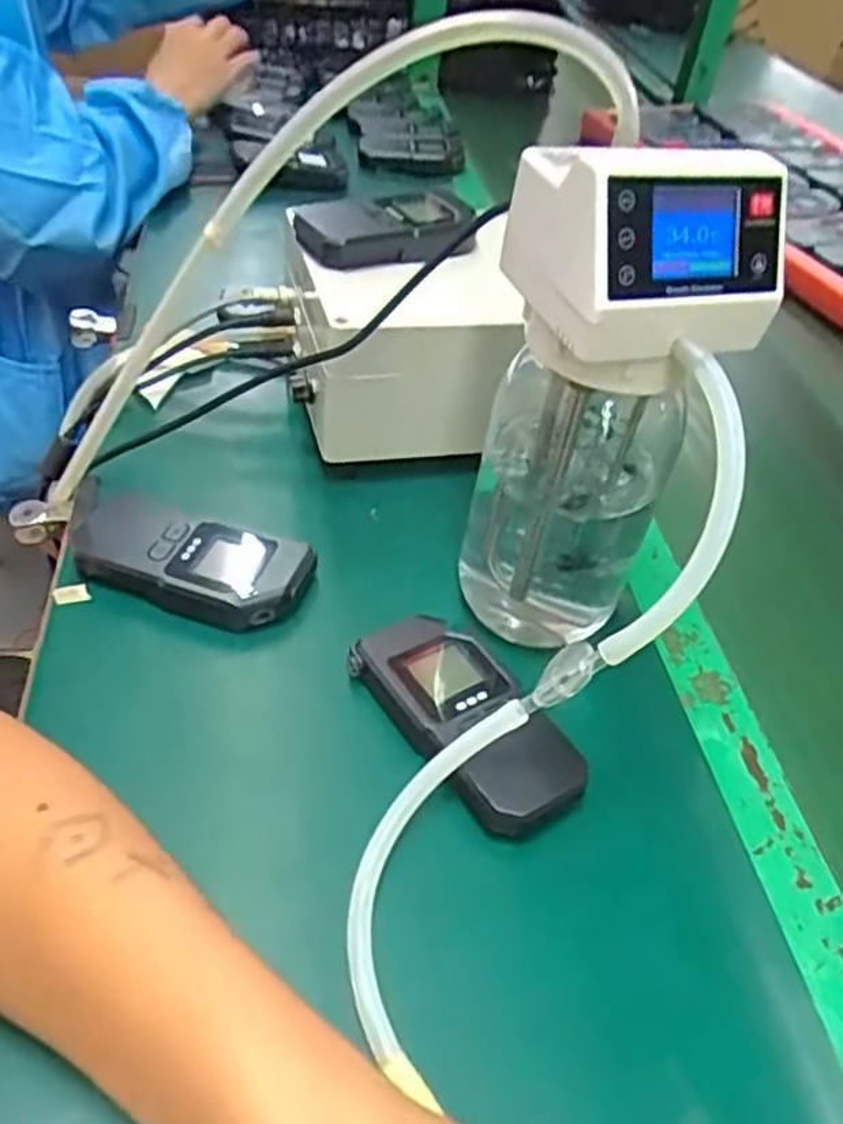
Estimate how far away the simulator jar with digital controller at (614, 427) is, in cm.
37.6
